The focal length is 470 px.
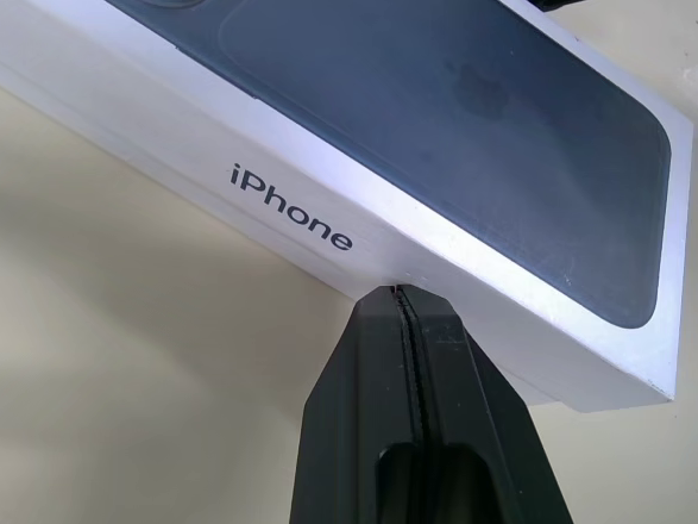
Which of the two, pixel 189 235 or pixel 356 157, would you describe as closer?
pixel 356 157

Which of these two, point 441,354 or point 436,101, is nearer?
point 441,354

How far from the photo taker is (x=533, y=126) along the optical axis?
0.359 feet

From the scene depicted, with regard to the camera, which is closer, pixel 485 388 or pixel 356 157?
pixel 485 388

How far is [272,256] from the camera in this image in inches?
4.76

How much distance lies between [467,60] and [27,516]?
0.13 meters

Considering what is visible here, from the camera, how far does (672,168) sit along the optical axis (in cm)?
12.0

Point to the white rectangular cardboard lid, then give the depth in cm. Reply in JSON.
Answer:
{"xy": [365, 150], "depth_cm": 9.0}

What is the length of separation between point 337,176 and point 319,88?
0.066 ft

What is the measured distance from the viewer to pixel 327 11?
101mm

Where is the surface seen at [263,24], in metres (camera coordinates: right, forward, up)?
(-0.017, 0.093, 0.048)

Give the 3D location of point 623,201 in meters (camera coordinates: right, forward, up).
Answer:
(0.065, 0.109, 0.014)

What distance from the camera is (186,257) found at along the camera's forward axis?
0.11 meters

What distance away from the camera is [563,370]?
0.322 feet

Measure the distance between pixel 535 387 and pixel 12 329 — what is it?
0.12 m

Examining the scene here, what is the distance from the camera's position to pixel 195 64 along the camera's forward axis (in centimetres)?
8.3

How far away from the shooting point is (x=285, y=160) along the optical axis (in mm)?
82

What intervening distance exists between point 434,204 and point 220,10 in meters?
0.06
